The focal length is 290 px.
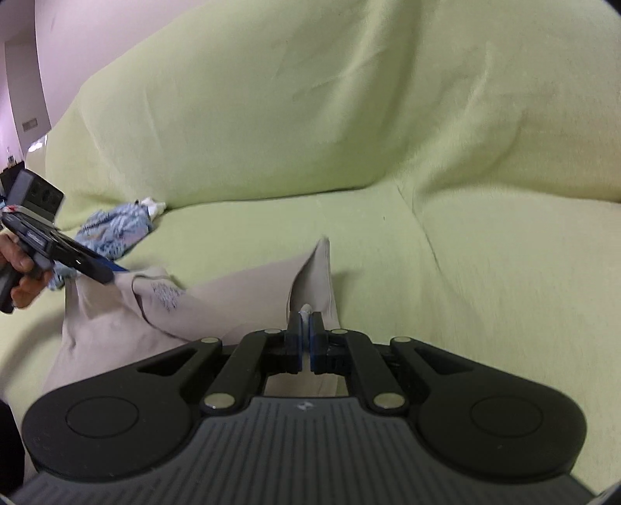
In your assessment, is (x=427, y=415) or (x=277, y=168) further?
(x=277, y=168)

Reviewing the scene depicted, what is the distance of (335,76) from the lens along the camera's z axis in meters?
0.363

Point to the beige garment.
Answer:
[233, 295]

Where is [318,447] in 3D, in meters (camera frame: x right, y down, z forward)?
(0.002, 0.035, 0.045)

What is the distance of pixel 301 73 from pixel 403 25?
0.554 feet

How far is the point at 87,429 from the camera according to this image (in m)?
0.040

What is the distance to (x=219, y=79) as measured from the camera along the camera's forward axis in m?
0.406

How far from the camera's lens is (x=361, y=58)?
0.337 m

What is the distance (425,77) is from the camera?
1.099 feet

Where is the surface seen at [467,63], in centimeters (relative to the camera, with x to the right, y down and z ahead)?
(21.8, -26.8, 29.0)

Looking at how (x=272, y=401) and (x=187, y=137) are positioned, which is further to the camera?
(x=187, y=137)

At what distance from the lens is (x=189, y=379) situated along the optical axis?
64 millimetres

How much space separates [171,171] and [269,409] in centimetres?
60.3

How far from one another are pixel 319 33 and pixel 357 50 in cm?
6.3

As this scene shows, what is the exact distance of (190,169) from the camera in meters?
0.528

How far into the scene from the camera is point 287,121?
1.395 ft

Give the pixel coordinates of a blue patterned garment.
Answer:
(116, 229)

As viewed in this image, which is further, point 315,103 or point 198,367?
point 315,103

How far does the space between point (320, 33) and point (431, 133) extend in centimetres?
22.5
